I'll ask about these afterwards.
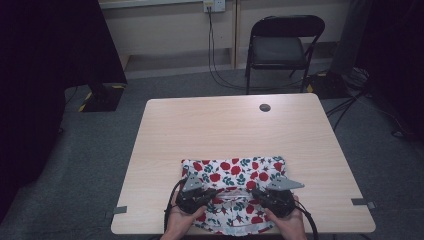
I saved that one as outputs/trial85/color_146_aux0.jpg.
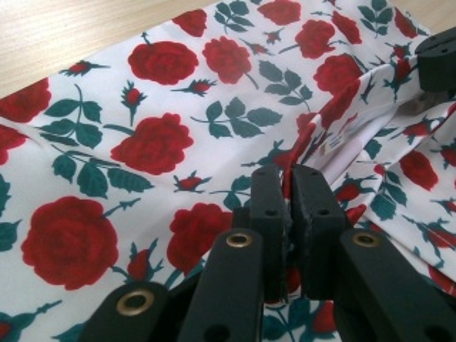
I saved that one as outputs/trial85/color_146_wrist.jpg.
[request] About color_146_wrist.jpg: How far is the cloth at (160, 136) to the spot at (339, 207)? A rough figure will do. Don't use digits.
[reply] Eleven centimetres
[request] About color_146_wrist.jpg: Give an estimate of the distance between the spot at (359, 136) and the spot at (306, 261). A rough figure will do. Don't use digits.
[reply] Eleven centimetres
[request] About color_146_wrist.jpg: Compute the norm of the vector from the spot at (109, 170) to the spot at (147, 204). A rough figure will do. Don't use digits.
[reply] Two centimetres
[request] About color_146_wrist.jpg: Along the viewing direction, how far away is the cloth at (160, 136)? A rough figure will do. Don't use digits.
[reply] Sixteen centimetres
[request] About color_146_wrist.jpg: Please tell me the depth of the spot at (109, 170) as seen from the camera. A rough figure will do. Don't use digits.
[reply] Fourteen centimetres
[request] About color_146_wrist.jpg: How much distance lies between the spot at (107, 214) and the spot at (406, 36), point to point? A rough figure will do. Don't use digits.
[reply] Twenty-six centimetres
